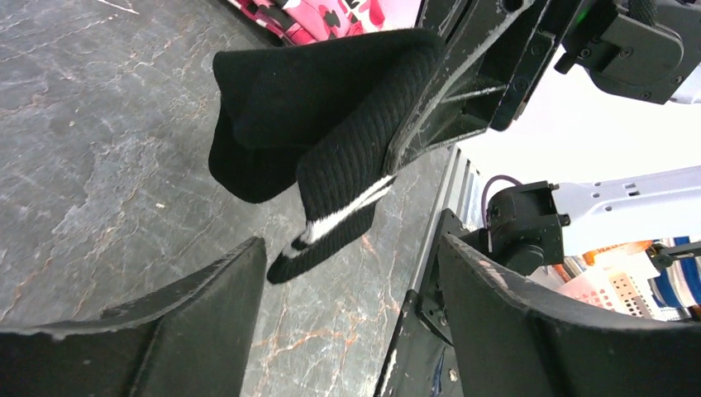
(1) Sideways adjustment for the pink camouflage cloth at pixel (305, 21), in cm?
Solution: left: 5
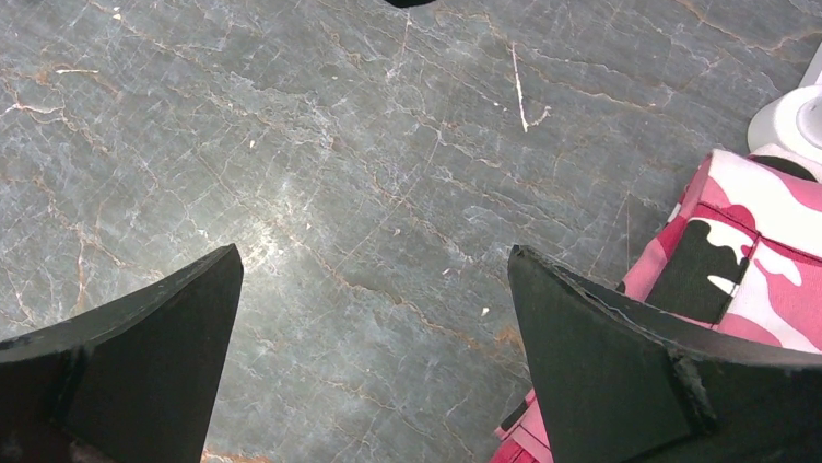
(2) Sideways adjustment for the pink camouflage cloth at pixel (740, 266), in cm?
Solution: right: 18
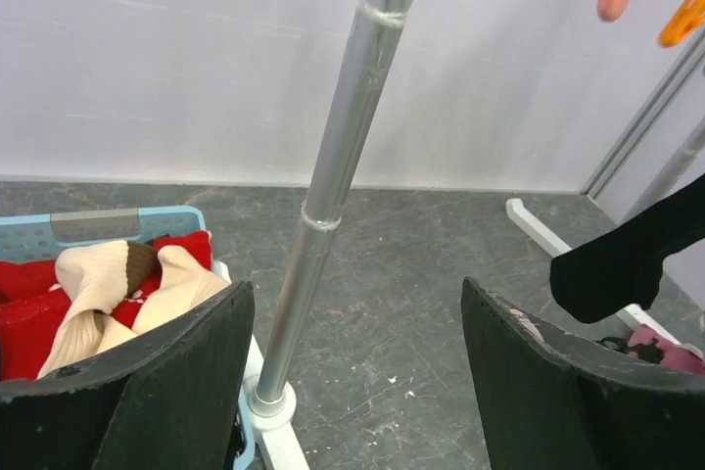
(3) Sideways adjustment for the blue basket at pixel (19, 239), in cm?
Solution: left: 34
